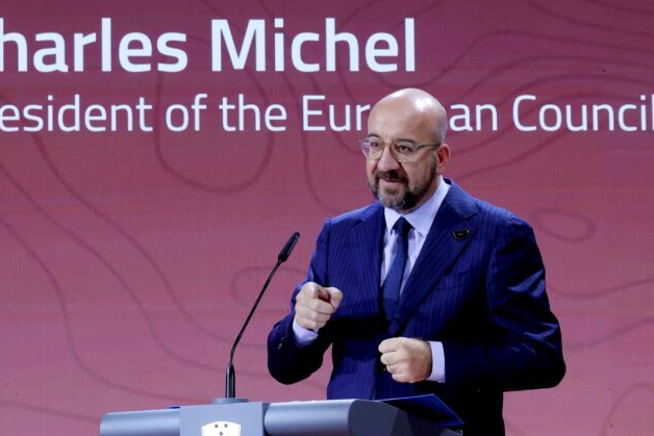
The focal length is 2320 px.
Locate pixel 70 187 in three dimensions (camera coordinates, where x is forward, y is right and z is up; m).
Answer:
(8.18, -0.90, 0.11)

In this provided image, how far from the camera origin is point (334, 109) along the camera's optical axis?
325 inches

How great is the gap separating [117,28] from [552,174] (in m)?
1.64

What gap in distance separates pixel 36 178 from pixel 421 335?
11.2 ft

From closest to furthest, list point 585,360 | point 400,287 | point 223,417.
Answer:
point 223,417, point 400,287, point 585,360

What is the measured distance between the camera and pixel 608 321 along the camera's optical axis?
8056 mm

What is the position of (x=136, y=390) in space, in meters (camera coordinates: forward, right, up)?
(8.02, -0.66, -0.60)

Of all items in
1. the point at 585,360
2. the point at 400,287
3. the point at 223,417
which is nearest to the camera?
the point at 223,417

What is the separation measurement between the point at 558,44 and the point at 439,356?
376cm

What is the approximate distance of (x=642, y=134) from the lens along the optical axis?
8.22m

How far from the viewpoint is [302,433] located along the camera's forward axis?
3.75 meters

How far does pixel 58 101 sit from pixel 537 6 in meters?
1.75

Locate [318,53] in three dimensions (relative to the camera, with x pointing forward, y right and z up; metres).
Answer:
(8.31, -0.03, 0.59)

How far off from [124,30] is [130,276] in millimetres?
904

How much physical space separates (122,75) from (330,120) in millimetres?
760

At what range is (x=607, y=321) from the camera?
806cm

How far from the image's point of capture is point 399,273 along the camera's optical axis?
5189 mm

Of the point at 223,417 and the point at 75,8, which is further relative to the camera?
the point at 75,8

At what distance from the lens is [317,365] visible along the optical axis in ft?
17.4

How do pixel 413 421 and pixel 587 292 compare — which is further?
pixel 587 292

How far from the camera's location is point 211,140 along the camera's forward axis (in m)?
8.24

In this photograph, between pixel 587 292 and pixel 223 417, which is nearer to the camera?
pixel 223 417

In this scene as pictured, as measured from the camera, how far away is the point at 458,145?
823 centimetres
